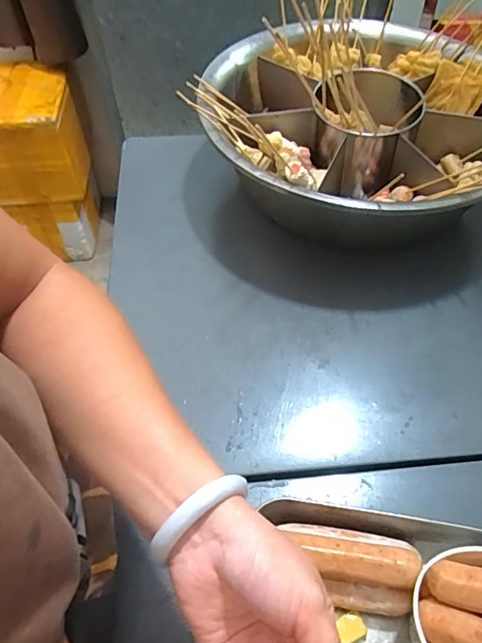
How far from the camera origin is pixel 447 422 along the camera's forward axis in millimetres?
485

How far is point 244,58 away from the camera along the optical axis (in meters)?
0.677

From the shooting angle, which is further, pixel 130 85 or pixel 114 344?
pixel 130 85

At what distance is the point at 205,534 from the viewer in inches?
10.65

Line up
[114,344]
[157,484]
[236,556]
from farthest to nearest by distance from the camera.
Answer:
[114,344] > [157,484] > [236,556]

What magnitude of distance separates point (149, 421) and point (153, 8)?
129.6 cm

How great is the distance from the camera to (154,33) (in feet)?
4.300

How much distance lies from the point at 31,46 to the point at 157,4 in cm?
39.3

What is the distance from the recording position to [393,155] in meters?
0.615

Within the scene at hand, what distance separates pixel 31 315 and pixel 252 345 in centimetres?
26.9

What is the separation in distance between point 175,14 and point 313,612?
140.0cm

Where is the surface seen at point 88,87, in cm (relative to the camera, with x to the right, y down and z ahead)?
(-43.3, -66.8, 147.0)

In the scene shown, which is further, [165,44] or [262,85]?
[165,44]

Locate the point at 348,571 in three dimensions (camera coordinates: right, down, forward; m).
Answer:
(0.081, 0.186, 0.361)

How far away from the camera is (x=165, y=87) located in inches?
53.05

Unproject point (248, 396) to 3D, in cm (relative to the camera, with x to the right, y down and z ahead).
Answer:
(0.8, 7.7, 50.6)

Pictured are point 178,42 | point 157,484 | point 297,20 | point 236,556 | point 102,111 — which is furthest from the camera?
point 102,111

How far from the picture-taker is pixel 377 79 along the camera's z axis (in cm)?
67.5

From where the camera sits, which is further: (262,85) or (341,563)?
(262,85)

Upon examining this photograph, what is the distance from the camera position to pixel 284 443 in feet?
1.582

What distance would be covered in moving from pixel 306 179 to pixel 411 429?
27.8 cm

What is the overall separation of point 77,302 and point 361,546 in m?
0.272

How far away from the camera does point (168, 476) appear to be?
0.946 ft
